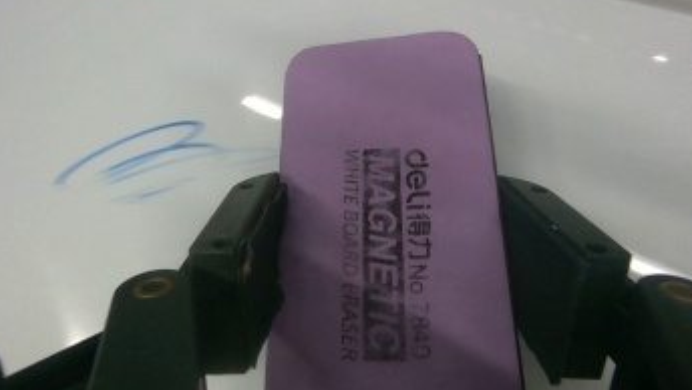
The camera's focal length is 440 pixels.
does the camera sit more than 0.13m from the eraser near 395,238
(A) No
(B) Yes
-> (A)
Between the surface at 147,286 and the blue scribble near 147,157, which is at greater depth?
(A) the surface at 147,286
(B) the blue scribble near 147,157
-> (B)
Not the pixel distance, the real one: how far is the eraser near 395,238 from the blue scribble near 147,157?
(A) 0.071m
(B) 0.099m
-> (B)
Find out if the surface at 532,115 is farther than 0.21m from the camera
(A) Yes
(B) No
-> (B)
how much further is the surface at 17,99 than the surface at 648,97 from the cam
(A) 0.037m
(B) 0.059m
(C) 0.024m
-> (A)
